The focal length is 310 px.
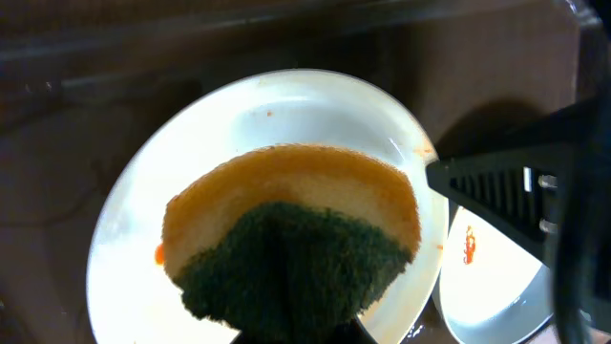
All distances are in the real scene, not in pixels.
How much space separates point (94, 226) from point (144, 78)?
70 millimetres

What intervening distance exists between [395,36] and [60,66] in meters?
0.16

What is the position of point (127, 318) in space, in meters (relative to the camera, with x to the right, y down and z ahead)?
(-0.083, 0.068, 0.142)

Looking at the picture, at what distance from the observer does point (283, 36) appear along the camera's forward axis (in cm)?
15.0

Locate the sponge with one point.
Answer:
(297, 229)

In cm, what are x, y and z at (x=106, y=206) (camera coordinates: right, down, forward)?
(-8.5, 1.5, 13.1)

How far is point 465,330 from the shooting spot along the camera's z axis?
0.795 ft

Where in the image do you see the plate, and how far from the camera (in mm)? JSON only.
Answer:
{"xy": [258, 114], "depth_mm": 150}

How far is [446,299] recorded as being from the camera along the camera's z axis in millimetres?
230

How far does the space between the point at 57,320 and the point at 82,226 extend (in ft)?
0.15

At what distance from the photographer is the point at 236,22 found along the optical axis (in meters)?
0.14

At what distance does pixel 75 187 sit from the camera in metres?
0.13

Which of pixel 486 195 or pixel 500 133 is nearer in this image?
pixel 486 195

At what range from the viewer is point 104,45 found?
0.12m

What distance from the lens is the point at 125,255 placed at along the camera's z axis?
139 mm

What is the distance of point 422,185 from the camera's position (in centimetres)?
19.2

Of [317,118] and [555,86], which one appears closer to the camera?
[317,118]

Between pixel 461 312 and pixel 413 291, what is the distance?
2.71 inches

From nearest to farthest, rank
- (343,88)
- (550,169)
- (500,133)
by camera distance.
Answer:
(550,169), (343,88), (500,133)
